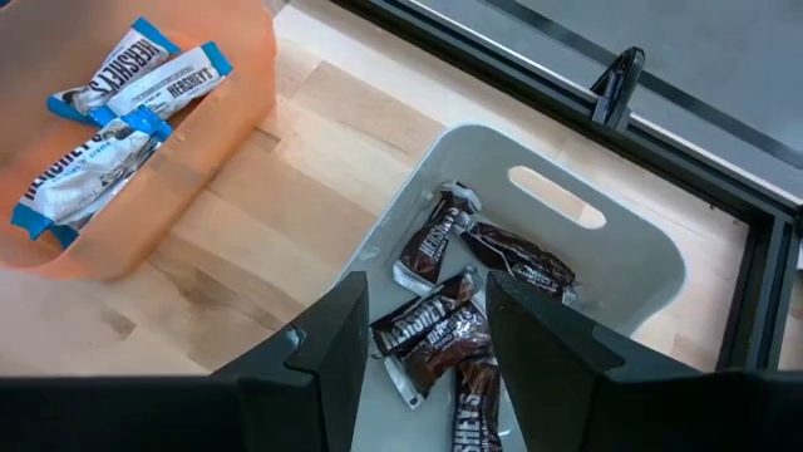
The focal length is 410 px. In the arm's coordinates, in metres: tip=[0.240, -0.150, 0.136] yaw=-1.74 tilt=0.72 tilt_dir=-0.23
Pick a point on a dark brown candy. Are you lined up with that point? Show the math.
Dark brown candy: at (478, 381)
Where the gripper would land if lowered straight down: (406, 336)
Gap right in the image ≈ 0.042 m
Gap up in the image ≈ -0.023 m
Image right, in the arm's axes = (cos(yaw), sin(yaw)) = (cos(-1.74), sin(-1.74)) = (-0.168, -0.986)
Image up, in the arm's axes = (-sin(yaw), cos(yaw)) = (0.986, -0.168)
Move = gap right × image right + gap up × image up = 0.042 × (-0.168, -0.986) + (-0.023) × (0.986, -0.168) = (-0.030, -0.038) m
Target = tip + move = (0.240, -0.150) + (-0.030, -0.038) = (0.210, -0.188) m
Distance to move = √((-0.030)² + (-0.038)²) = 0.048 m
Lined up (within 0.02 m)? 0.048 ≥ 0.02, so no
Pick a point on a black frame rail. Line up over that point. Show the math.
Black frame rail: at (768, 211)
Where the gripper would land if lowered straight down: (406, 336)
Gap right in the image ≈ 0.252 m
Gap up in the image ≈ 0.086 m
Image right, in the arm's axes = (cos(yaw), sin(yaw)) = (cos(-1.74), sin(-1.74)) = (-0.168, -0.986)
Image up, in the arm's axes = (-sin(yaw), cos(yaw)) = (0.986, -0.168)
Move = gap right × image right + gap up × image up = 0.252 × (-0.168, -0.986) + 0.086 × (0.986, -0.168) = (0.042, -0.263) m
Target = tip + move = (0.240, -0.150) + (0.042, -0.263) = (0.282, -0.413) m
Distance to move = √(0.042² + (-0.263)²) = 0.266 m
Lined up already (within 0.02 m)? 0.266 ≥ 0.02, so no
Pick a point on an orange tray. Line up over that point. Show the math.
Orange tray: at (65, 33)
Where the gripper would land if lowered straight down: (406, 336)
Gap right in the image ≈ -0.211 m
Gap up in the image ≈ 0.175 m
Image right, in the arm's axes = (cos(yaw), sin(yaw)) = (cos(-1.74), sin(-1.74)) = (-0.168, -0.986)
Image up, in the arm's axes = (-sin(yaw), cos(yaw)) = (0.986, -0.168)
Move = gap right × image right + gap up × image up = -0.211 × (-0.168, -0.986) + 0.175 × (0.986, -0.168) = (0.208, 0.179) m
Target = tip + move = (0.240, -0.150) + (0.208, 0.179) = (0.448, 0.029) m
Distance to move = √(0.208² + 0.179²) = 0.274 m
Lined up already (within 0.02 m)? 0.274 ≥ 0.02, so no
